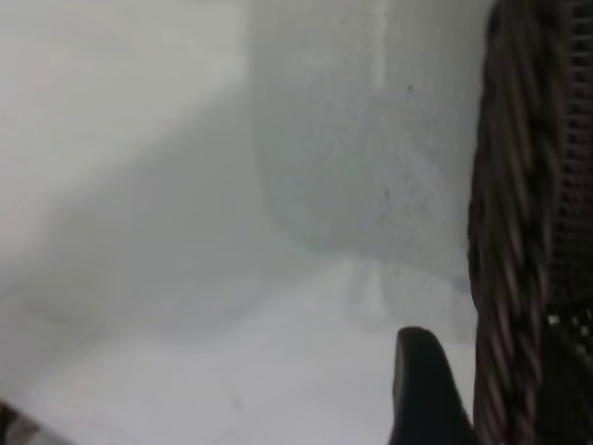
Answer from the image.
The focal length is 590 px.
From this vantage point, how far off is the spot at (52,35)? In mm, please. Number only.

220

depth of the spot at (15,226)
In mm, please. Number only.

238

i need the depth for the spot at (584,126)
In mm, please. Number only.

231

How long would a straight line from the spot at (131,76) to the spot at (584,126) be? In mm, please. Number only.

175

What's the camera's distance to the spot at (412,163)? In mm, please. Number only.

243

